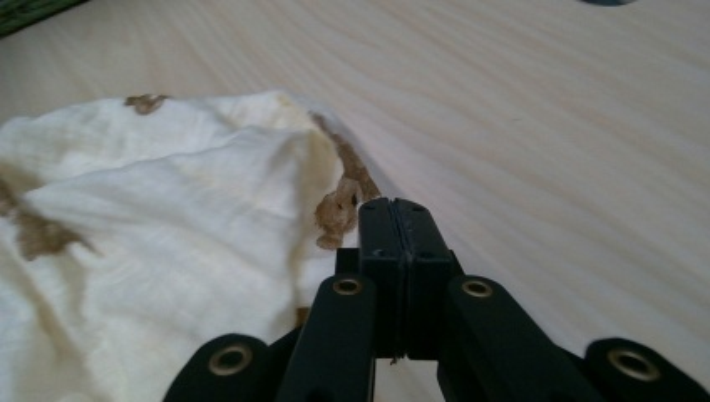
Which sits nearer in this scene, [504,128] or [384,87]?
[504,128]

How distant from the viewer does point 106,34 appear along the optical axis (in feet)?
0.833

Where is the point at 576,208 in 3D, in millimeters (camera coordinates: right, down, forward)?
(95, 3, 154)

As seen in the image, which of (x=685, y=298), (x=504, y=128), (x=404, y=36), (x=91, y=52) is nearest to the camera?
(x=685, y=298)

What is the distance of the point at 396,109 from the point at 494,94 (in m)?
0.052

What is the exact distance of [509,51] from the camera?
0.206 meters

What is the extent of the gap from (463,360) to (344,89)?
169 mm

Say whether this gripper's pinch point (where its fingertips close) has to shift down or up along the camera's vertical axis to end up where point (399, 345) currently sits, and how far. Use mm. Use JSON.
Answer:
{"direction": "down", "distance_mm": 25}

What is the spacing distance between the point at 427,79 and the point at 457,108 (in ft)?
0.086

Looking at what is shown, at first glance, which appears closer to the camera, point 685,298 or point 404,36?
point 685,298

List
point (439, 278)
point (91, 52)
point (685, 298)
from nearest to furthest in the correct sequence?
1. point (439, 278)
2. point (685, 298)
3. point (91, 52)

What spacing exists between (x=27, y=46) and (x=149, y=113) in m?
0.167

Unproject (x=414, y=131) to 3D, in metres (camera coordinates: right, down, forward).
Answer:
(0.030, -0.035, 0.184)

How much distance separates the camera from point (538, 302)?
137 millimetres

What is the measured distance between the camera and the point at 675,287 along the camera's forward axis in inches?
5.29

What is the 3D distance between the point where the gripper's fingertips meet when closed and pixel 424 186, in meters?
0.061

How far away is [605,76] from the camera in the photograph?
189 mm

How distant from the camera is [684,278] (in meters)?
0.136

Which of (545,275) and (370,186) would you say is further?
(370,186)

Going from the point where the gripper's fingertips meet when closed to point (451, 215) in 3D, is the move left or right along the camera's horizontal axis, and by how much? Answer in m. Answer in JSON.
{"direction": "right", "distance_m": 0.033}

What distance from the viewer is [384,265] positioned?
0.245 feet

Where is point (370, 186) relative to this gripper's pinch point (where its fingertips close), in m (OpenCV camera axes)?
(-0.001, -0.013, 0.052)

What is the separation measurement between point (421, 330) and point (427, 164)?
0.109m

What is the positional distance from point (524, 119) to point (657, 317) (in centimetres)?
9.9

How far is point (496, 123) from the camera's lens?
181 mm

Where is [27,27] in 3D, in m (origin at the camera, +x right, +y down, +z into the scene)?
(-0.241, -0.128, 0.268)

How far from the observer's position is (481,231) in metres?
0.153
